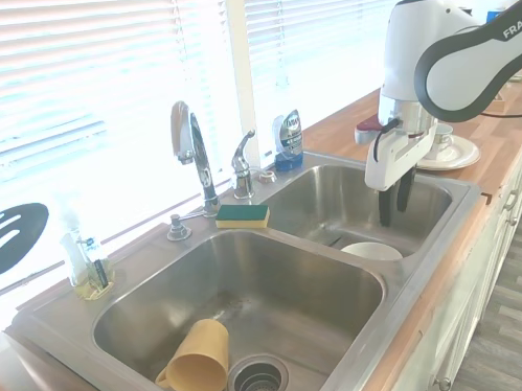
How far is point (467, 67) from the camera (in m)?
0.471
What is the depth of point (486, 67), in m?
0.467
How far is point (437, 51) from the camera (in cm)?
48.7
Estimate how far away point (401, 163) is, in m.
0.660
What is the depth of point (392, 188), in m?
0.684
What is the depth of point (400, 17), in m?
0.561
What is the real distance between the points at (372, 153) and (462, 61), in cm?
18.4
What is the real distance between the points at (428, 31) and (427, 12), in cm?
2.4
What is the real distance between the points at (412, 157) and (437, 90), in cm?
20.5
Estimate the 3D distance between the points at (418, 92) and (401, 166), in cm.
15.2
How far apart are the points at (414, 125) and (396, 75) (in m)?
0.078
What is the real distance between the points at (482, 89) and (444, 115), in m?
0.056
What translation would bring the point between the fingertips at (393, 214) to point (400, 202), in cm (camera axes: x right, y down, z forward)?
1.5, -2.5, 1.8
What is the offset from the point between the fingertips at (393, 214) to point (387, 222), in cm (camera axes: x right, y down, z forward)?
-1.7, 1.5, -3.3
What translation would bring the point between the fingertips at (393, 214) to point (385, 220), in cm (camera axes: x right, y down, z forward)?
-2.1, 1.1, -3.3
